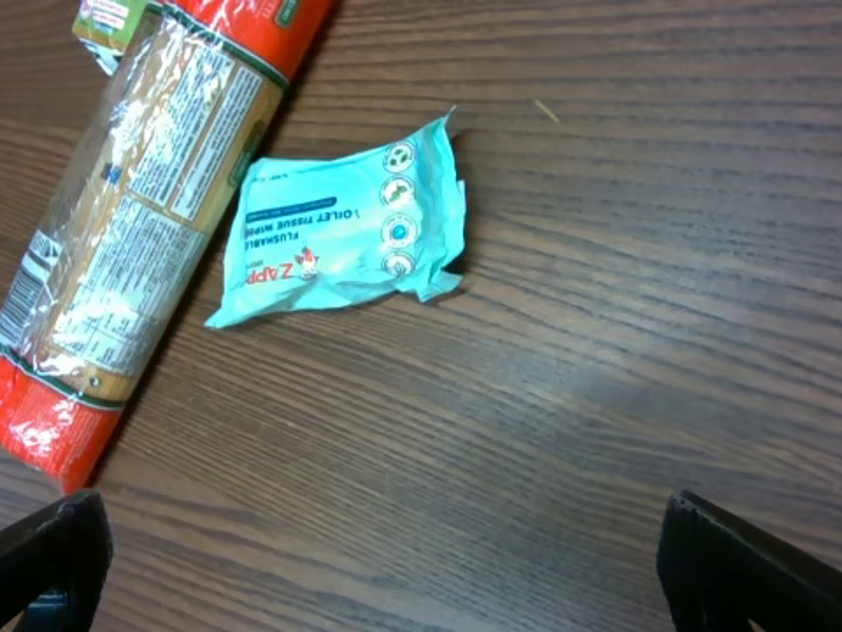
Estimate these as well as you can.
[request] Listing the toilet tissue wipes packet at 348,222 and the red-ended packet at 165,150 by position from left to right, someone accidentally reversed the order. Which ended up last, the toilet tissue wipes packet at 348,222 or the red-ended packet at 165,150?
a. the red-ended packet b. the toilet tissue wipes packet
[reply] a.
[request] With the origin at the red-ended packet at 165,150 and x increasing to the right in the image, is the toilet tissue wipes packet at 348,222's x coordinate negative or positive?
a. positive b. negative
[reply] a.
